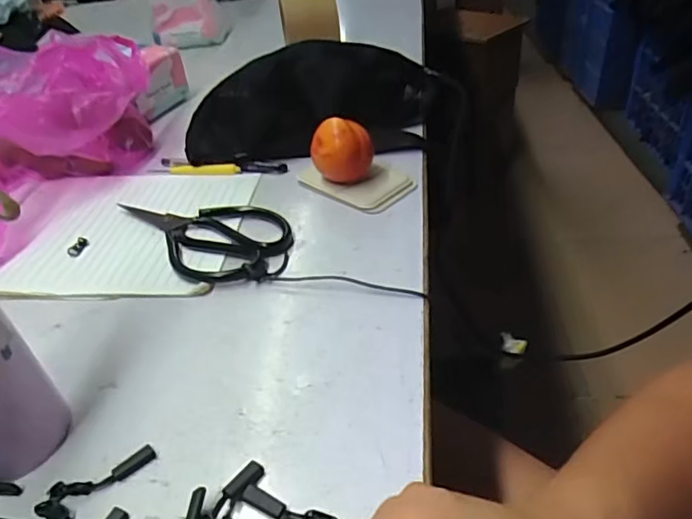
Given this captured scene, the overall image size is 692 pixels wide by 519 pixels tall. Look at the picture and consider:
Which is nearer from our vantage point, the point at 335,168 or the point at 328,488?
the point at 328,488

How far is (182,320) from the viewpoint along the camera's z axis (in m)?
0.39

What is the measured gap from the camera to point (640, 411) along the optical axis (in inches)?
11.05

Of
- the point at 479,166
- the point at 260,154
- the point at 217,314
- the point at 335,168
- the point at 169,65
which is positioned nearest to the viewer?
the point at 217,314

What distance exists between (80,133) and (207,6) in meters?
0.53

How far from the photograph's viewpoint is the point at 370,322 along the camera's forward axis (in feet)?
1.20

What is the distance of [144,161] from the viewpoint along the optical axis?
58.9 cm

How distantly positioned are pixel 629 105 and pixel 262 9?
1.59m

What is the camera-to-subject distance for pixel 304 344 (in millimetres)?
358

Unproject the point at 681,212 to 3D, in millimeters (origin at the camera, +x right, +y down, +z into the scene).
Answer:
(1053, -148, 1686)

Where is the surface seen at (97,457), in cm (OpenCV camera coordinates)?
(-14.3, 11.3, 30.4)

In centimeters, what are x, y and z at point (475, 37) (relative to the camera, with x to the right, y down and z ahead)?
(38.3, -66.0, 159.8)

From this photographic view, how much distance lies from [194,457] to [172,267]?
0.18 m

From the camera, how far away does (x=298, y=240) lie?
0.46 m

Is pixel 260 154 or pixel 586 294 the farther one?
pixel 586 294

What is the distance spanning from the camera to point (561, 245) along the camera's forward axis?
2002 millimetres

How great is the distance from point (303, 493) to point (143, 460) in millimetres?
95

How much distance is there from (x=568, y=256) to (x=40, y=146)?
1.87m

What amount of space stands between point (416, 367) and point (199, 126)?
0.37 meters

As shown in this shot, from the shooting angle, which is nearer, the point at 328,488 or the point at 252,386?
the point at 328,488

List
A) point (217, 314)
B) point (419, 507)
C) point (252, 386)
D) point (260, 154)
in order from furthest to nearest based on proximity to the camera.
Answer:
point (260, 154), point (217, 314), point (252, 386), point (419, 507)

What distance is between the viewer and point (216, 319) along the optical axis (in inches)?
15.30

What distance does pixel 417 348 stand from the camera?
0.35 metres
